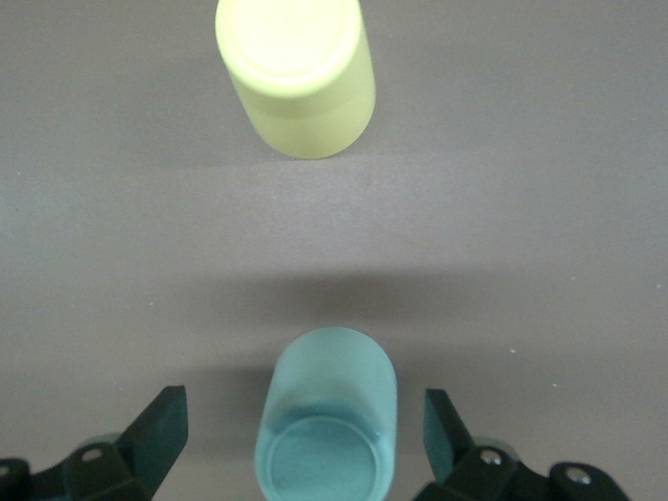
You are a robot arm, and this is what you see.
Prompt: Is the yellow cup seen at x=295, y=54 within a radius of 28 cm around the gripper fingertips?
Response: Yep

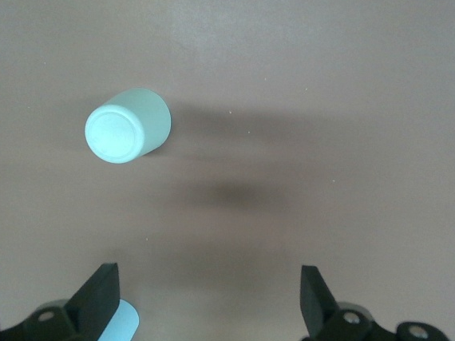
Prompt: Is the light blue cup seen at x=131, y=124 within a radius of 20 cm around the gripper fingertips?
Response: Yep

